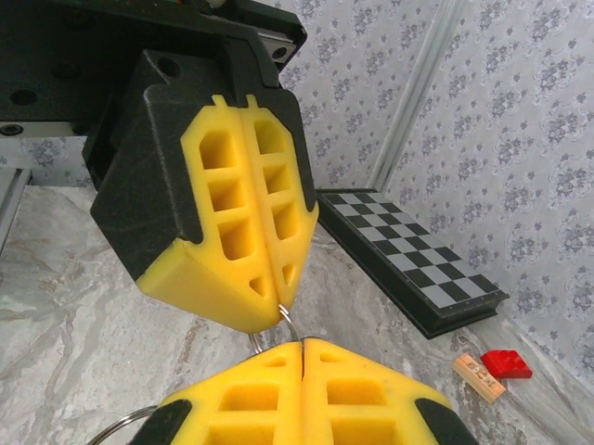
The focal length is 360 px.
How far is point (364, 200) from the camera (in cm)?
75.5
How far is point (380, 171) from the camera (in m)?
0.902
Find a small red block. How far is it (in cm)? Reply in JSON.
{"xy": [504, 363], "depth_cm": 47.8}
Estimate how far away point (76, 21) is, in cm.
7.8
